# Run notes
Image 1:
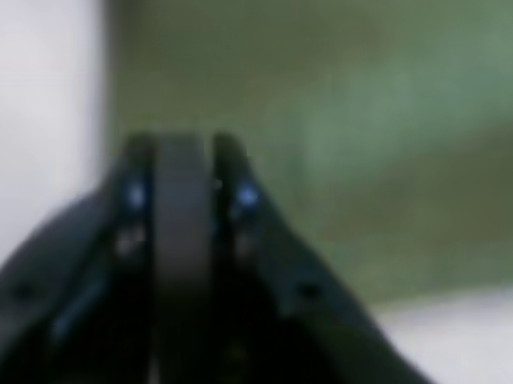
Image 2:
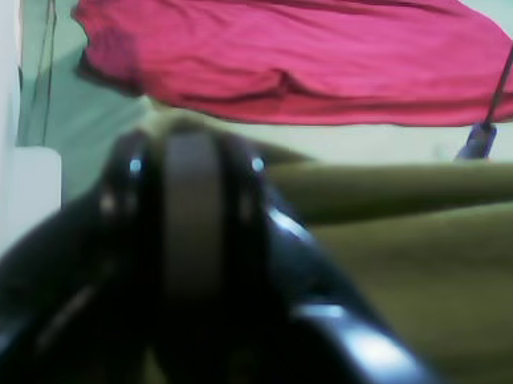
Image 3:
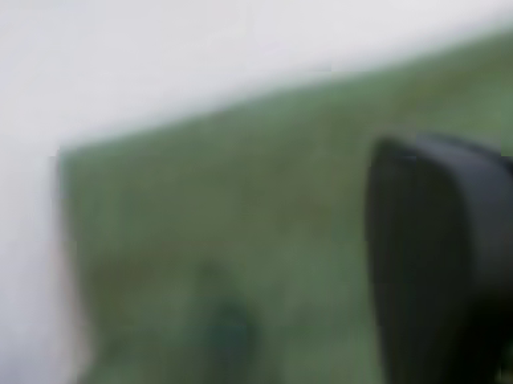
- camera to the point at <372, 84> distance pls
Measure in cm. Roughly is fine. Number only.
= 22
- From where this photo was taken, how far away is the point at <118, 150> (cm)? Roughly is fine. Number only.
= 22
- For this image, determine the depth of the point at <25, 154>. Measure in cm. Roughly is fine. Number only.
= 22
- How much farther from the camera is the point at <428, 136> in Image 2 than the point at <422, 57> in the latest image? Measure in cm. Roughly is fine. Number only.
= 73
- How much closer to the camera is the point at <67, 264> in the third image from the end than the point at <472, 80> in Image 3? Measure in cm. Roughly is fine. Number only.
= 13
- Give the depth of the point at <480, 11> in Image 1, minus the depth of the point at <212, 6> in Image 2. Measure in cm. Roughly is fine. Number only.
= -100
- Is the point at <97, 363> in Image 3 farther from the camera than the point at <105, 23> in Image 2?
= No.
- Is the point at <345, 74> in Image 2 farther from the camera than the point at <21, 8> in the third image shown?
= Yes.
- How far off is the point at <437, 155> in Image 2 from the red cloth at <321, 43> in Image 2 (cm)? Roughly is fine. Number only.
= 28
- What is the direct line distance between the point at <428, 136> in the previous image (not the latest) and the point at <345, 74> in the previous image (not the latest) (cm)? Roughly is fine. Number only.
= 15
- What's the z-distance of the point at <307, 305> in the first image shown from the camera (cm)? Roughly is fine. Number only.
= 8
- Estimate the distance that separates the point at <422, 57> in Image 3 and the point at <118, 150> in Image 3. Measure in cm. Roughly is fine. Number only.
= 9
